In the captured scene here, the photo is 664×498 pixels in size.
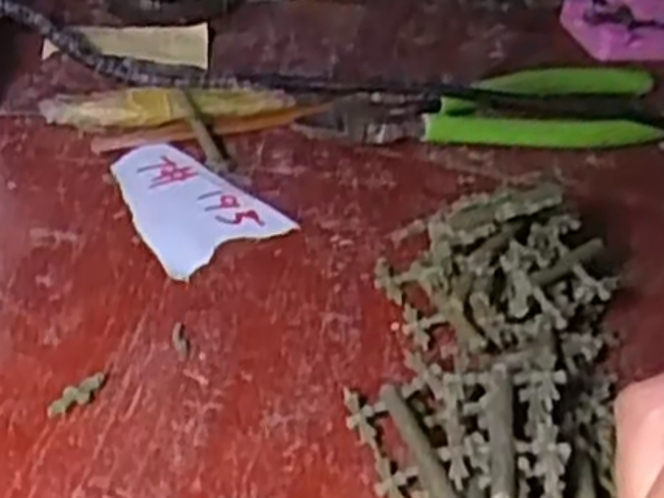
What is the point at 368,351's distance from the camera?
1.067ft

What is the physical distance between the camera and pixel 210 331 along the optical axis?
31.7 centimetres

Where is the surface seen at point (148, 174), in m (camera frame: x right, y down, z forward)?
(-0.069, -0.028, 0.380)

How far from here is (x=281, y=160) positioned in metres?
0.404

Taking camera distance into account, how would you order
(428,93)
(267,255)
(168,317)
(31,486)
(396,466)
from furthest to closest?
(428,93) > (267,255) > (168,317) > (396,466) > (31,486)

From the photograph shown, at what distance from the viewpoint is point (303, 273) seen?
0.350m

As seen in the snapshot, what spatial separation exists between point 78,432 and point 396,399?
0.088 metres

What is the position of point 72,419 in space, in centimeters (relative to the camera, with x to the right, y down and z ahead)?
(-7.2, 4.8, 27.7)

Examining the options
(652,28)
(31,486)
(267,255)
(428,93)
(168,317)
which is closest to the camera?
(31,486)

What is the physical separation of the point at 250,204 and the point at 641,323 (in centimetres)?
13.2

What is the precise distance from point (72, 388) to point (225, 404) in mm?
44

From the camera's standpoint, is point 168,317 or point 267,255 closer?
point 168,317

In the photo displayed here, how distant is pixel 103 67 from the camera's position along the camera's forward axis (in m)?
0.415

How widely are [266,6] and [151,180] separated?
0.182 metres

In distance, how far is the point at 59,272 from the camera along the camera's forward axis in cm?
32.7

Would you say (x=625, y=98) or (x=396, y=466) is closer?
(x=396, y=466)

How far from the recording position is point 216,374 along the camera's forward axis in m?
0.303

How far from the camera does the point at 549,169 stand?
16.95 inches

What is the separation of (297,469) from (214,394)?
0.110 feet

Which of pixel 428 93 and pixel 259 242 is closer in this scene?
pixel 259 242

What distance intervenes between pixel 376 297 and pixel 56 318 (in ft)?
0.343

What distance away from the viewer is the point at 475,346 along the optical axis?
318 millimetres

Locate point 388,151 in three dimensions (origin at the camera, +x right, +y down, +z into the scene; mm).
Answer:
(20, -39, 419)
